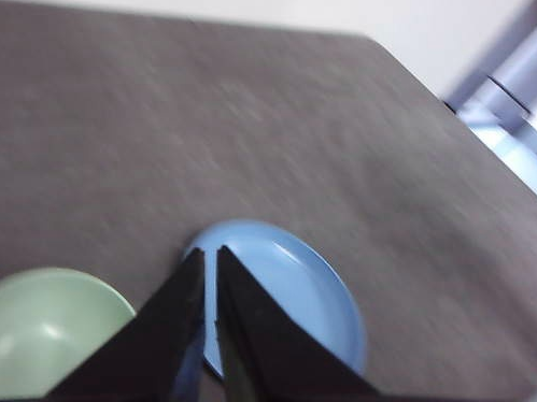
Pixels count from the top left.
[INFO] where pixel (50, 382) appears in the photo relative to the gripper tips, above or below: Below
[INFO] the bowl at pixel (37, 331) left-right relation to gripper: Left
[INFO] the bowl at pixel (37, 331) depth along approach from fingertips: 22 cm
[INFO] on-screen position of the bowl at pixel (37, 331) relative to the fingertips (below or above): Below
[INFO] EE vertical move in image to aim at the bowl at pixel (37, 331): Down
